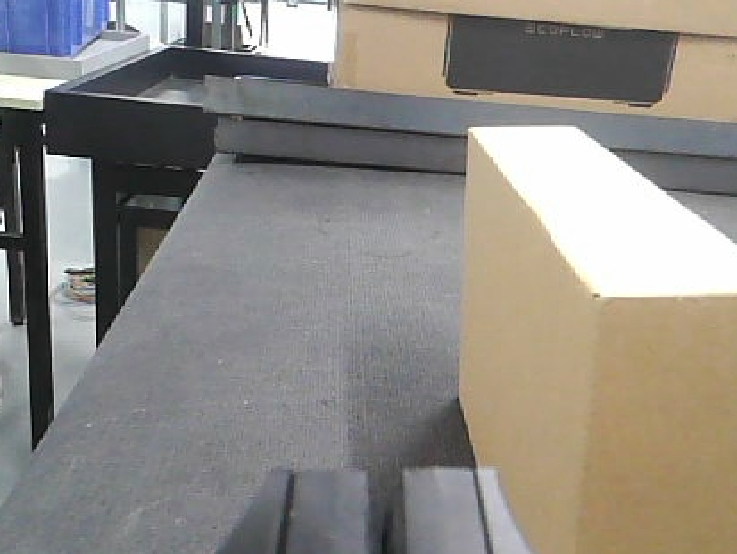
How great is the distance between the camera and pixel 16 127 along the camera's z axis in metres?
1.411

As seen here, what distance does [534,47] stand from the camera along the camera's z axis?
3.125 ft

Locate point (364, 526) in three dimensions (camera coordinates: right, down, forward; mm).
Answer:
(0, 27, 95)

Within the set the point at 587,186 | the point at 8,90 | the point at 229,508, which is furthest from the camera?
the point at 8,90

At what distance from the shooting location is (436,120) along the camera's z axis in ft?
3.112

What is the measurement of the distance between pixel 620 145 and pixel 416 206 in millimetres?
262

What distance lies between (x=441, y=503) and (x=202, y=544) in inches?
11.07

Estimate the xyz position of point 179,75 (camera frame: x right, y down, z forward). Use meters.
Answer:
(-0.397, -0.421, 1.858)

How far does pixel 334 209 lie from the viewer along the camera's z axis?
32.15 inches

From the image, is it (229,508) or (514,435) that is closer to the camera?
(514,435)

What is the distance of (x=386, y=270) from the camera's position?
0.679 m

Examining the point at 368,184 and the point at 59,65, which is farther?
the point at 59,65

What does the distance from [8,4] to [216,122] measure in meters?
0.784

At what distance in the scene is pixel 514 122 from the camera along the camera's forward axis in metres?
0.946

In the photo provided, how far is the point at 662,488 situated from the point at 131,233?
1.361 metres

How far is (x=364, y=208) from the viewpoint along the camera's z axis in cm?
83.0

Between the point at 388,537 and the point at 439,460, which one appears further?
the point at 439,460

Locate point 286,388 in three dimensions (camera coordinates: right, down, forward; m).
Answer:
(-0.045, 0.061, 0.485)

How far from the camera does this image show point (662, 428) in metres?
0.246

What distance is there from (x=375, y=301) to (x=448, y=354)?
9.0cm

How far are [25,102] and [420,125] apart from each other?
2.400 feet

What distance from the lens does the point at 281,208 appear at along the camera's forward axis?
0.812m

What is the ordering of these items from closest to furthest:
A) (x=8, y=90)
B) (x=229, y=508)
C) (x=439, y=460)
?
1. (x=229, y=508)
2. (x=439, y=460)
3. (x=8, y=90)
